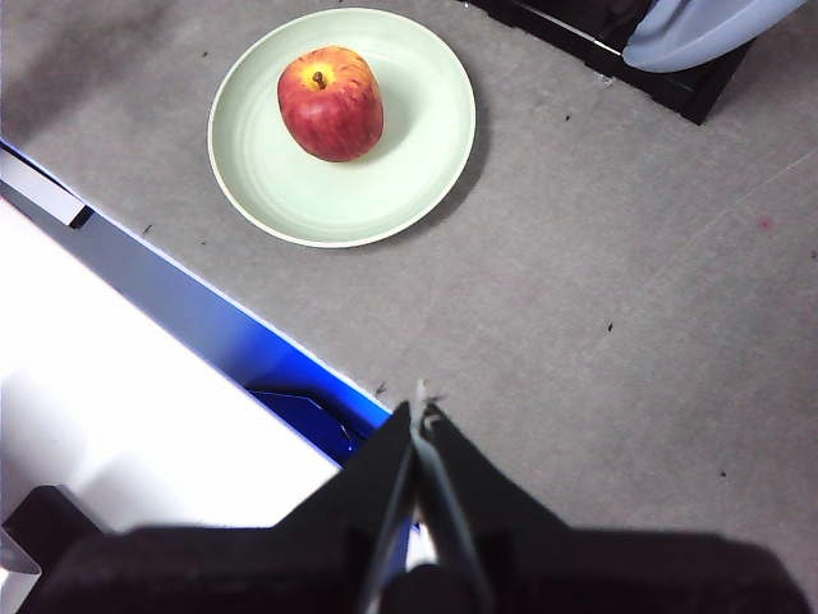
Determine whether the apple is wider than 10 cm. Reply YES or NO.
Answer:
NO
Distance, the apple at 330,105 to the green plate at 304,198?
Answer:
approximately 7.8 cm
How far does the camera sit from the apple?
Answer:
approximately 37.8 cm
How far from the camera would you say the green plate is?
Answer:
approximately 43.0 cm
